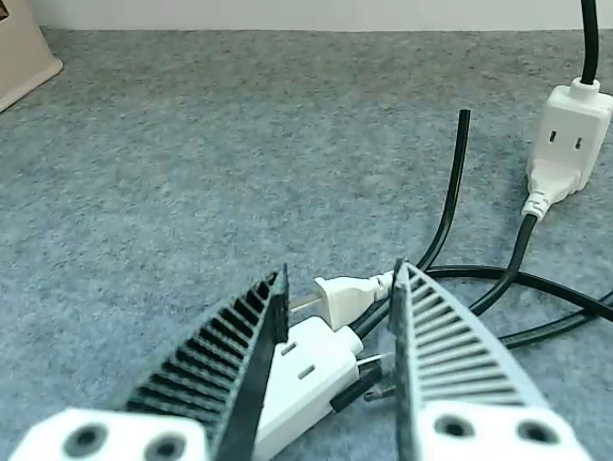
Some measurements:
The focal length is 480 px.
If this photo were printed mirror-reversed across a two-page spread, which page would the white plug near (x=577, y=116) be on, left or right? Left
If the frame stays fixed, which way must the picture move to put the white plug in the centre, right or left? Left
